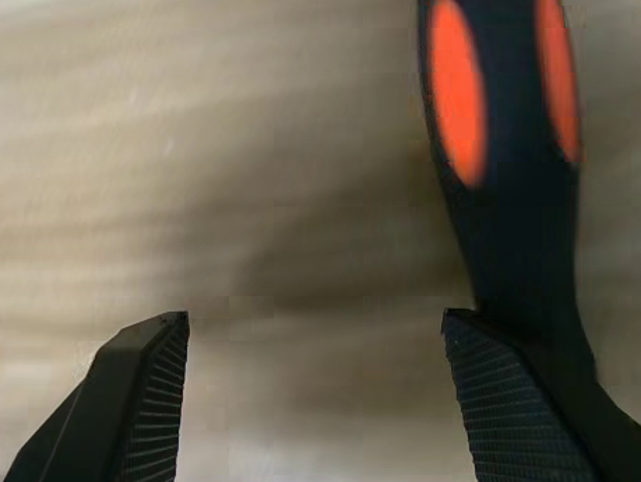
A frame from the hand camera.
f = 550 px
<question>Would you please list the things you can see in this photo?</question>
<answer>Black-and-orange handle, wood-look surface, two black gripper fingers</answer>
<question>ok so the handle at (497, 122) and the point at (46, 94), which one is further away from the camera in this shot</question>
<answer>point at (46, 94)</answer>
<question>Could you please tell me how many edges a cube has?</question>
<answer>Twelve edges</answer>
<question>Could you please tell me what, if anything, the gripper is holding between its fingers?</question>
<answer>The gripper isn't holding anything between its fingers.</answer>
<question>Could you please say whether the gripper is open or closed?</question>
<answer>It is open</answer>
